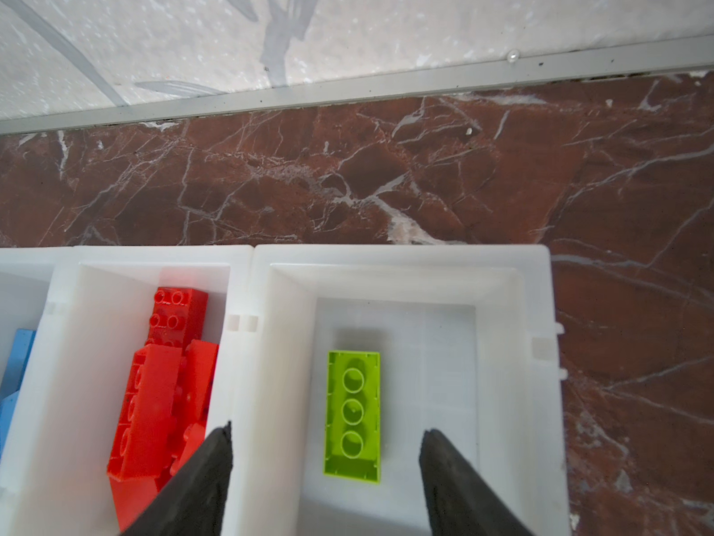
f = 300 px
**With x increasing rightward in the image, would sorting the list [the red lego at <141, 456>, the green brick at <352, 432>] by ascending x leave it unchanged?
(A) no (B) yes**
B

**If only the left half of the picture were blacked out, would the red lego at <141, 456> be mostly blacked out too?
(A) no (B) yes**
B

